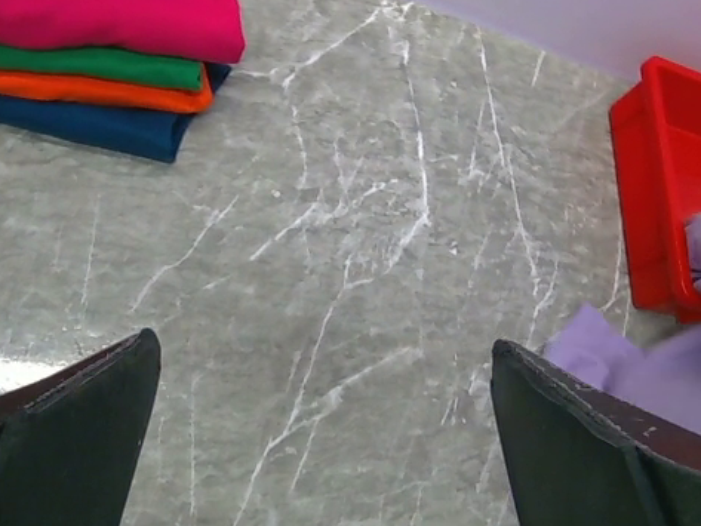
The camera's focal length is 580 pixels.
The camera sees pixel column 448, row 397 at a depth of 0.503 m.
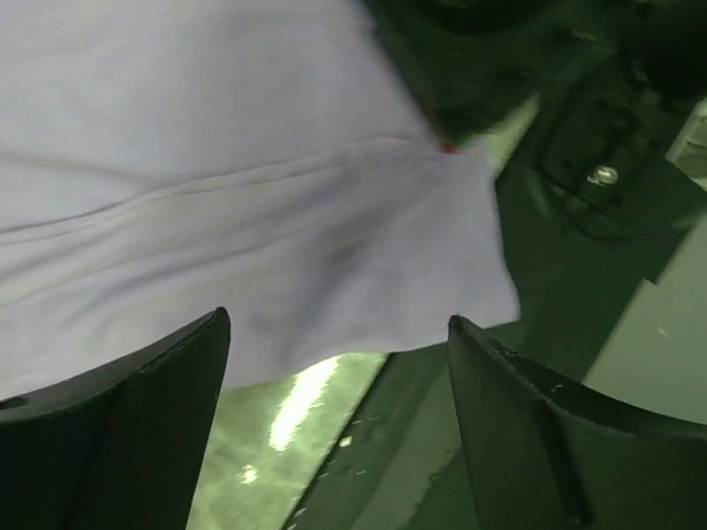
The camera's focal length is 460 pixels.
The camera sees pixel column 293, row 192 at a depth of 0.257 m.
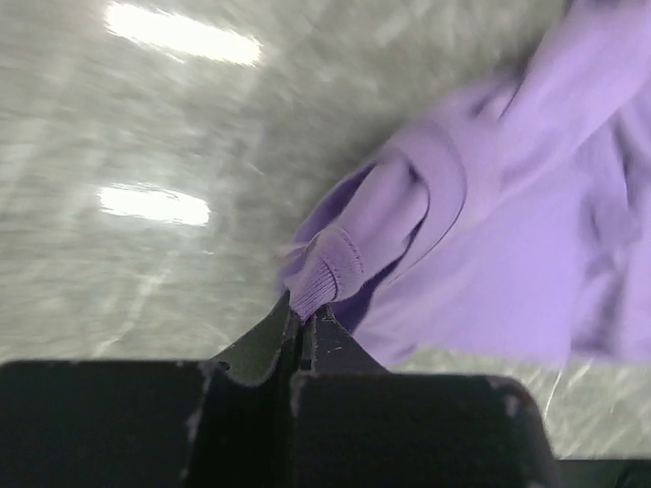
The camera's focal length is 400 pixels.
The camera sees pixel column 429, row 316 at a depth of 0.337 m.
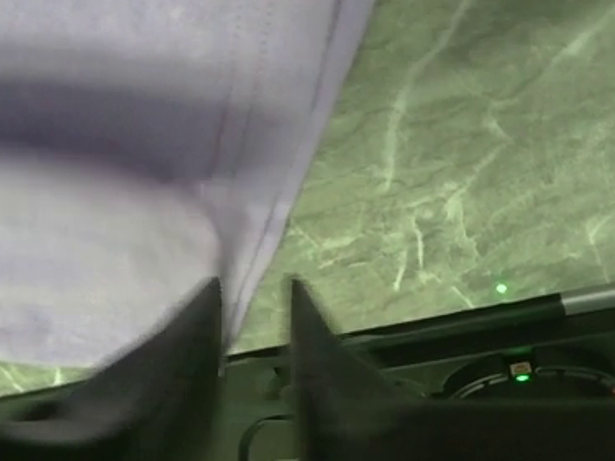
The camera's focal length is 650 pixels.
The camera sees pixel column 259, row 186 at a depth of 0.187 m.
